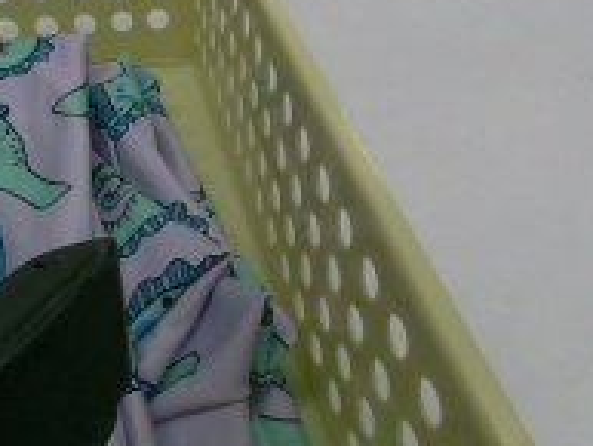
[request] How much deeper does the point at (216,72) sit in the image than the pale yellow perforated basket @ (314,238) in cm?
[reply] About 8.8 cm.
[request] How much deeper does the point at (155,299) sit in the image than the point at (471,358) in cm?
[reply] About 6.8 cm.
[request] How much deeper does the point at (348,103) sit in the image than the point at (265,272) in cm?
[reply] About 7.8 cm.
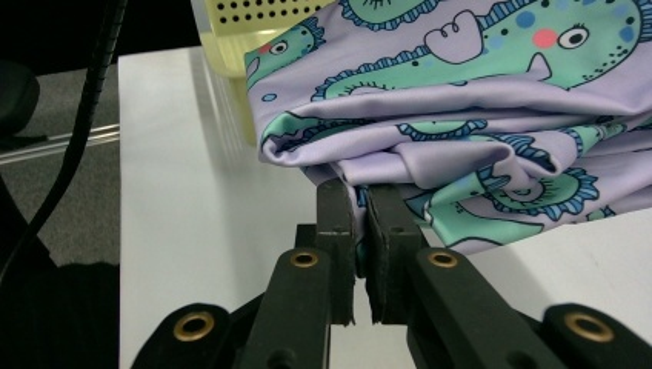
[request] How much deeper does the point at (134,239) sit in the image than the point at (620,22) in cm?
[reply] About 13.1 cm.
[request] How much deeper does the point at (66,311) sit in the image than the bunched cloth @ (462,146) in cm?
[reply] About 18.8 cm.
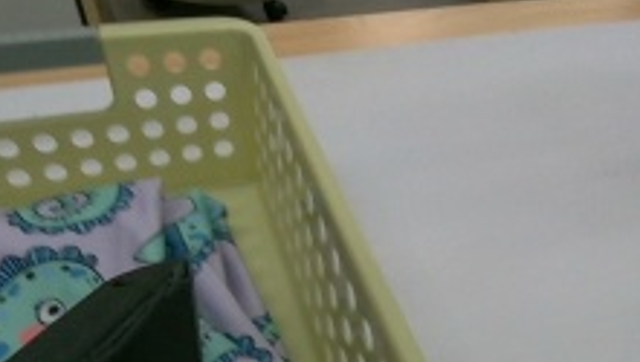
[request] How much deeper does the point at (221,21) sit in the image than the point at (13,328) in cm?
[reply] About 7.6 cm.
[request] How much deeper does the point at (502,117) sit in the image than the point at (415,328) in cm?
[reply] About 12.6 cm.
